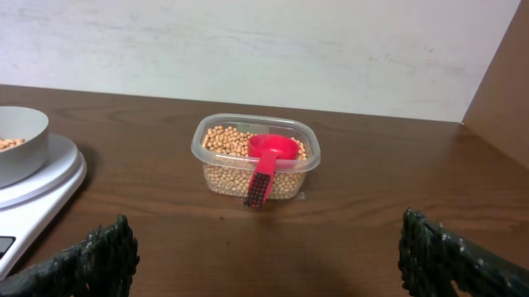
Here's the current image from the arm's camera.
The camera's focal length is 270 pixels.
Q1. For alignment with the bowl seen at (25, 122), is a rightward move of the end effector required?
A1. no

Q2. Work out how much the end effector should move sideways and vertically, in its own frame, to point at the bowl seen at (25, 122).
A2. left by 291mm, down by 36mm

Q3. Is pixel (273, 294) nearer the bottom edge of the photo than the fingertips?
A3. yes

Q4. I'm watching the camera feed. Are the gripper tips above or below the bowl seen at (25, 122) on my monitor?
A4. below

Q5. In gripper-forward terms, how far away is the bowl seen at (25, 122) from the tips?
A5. 234mm

